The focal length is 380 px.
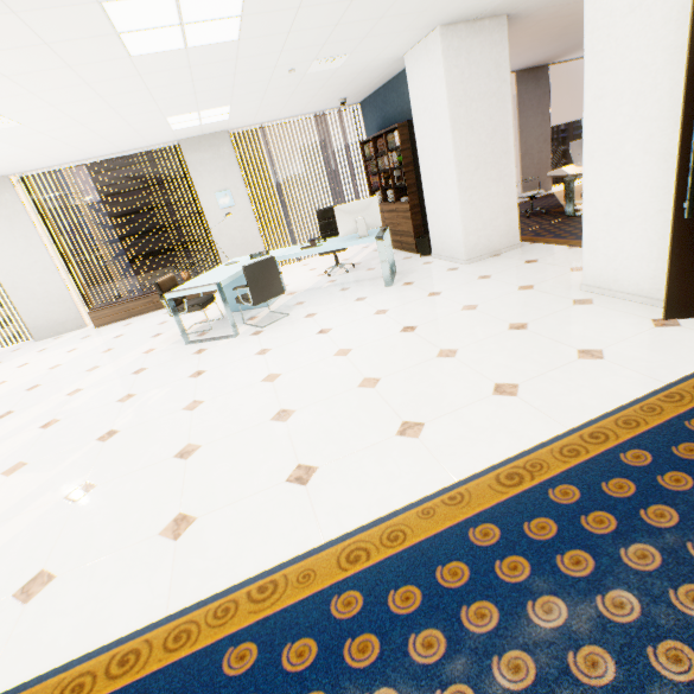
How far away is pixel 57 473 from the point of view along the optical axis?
119 inches

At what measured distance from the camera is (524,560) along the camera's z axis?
1.58 metres

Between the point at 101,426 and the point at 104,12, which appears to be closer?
the point at 104,12

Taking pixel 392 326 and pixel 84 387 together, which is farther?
pixel 84 387

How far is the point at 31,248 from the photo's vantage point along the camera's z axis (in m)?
7.25

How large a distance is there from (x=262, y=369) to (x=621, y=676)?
3.32m

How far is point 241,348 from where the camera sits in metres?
4.66

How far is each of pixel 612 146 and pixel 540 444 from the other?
2681mm

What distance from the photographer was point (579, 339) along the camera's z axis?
3.03 meters

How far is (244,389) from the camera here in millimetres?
3607

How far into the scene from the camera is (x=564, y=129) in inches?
2800

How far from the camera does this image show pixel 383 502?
2.03 meters

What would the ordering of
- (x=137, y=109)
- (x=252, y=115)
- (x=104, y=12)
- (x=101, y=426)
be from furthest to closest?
1. (x=252, y=115)
2. (x=137, y=109)
3. (x=101, y=426)
4. (x=104, y=12)

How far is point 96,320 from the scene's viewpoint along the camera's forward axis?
7.55 m

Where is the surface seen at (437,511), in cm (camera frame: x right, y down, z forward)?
(44, 81, 189)

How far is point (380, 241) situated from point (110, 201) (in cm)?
6297

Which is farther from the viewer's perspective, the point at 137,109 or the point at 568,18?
the point at 568,18

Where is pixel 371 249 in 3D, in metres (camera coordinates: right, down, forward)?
(0.56, -2.21, 8.53)

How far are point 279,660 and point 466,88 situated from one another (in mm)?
5972

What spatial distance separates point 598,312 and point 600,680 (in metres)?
2.94

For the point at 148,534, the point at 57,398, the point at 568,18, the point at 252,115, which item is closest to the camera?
the point at 148,534

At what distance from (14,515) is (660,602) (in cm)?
365

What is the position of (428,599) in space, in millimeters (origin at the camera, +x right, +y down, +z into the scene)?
(324, 996, 1531)
